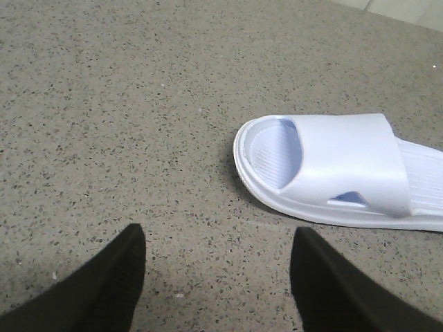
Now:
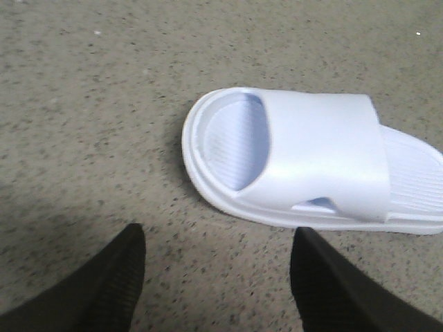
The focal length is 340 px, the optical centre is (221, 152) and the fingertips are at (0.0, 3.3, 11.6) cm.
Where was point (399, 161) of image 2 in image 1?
[425, 170]
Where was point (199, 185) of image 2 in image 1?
[249, 185]
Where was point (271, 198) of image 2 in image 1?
[308, 193]
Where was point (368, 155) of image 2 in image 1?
[386, 157]
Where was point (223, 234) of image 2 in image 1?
[272, 227]
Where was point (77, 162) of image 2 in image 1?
[157, 174]
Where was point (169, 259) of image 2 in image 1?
[231, 244]
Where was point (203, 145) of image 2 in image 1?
[249, 156]
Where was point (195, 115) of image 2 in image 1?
[241, 134]
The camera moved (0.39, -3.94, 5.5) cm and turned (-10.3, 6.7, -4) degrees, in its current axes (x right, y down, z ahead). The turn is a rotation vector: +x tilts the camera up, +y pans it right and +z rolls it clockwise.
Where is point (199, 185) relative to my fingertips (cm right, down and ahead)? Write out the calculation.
Same point in image 1: (249, 185)
Lens distortion: small
Without the rotation = (249, 185) rotated by (10.3, -6.7, 4) degrees = (209, 124)
Parallax in y = 124 - 185 = -61 px
Pixels from centre = 124 - 152 = -28 px
Depth = (focal length * move down - pixels from centre * move ahead) / parallax = (340 * (-3.94) - (-28) * 5.5) / (-61) = (-1339.6 - (-154)) / (-61) = -1185.6 / (-61) = 19.4 cm
Right of the camera = (x - centre x) * depth / focal length = (199 - 221) * 19.4 / 340 = -1.3 cm
Down from the camera = (y - centre y) * depth / focal length = (185 - 152) * 19.4 / 340 = 1.9 cm
From the fingertips = (right, down, depth) - fingertips = (-1.3, 1.9, 19.4) - (0.0, 3.3, 11.6) = (-1.3, -1.4, 7.8) cm
Between the fingers? no
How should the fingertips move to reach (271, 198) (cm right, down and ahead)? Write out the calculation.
Same point in image 1: (308, 193)
Lens distortion: small
Without the rotation = (308, 193) rotated by (10.3, -6.7, 4) degrees = (265, 136)
Parallax in y = 136 - 198 = -62 px
Pixels from centre = 136 - 152 = -16 px
Depth = (focal length * move down - pixels from centre * move ahead) / parallax = (340 * (-3.94) - (-16) * 5.5) / (-62) = (-1339.6 - (-88)) / (-62) = -1251.6 / (-62) = 20.2 cm
Right of the camera = (x - centre x) * depth / focal length = (271 - 221) * 20.2 / 340 = 3.0 cm
Down from the camera = (y - centre y) * depth / focal length = (198 - 152) * 20.2 / 340 = 2.7 cm
From the fingertips = (right, down, depth) - fingertips = (3.0, 2.7, 20.2) - (0.0, 3.3, 11.6) = (3.0, -0.6, 8.6) cm
Between the fingers? no
